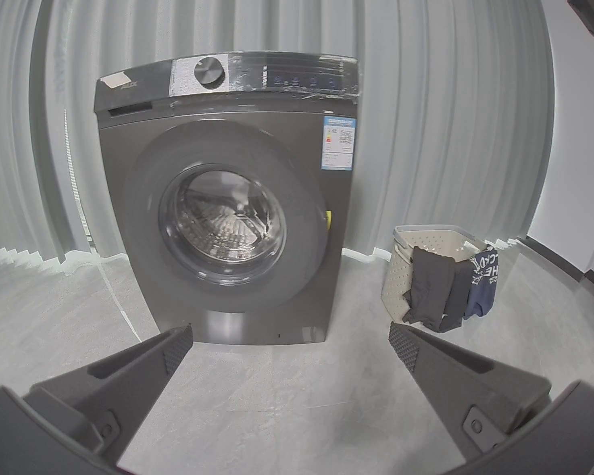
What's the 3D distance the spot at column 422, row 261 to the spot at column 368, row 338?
It's about 354 millimeters.
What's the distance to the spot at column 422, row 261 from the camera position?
It's about 599 millimeters away.
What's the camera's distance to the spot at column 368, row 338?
Looks like 736 millimeters.
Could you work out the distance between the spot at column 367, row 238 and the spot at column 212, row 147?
I get 1017 millimeters.
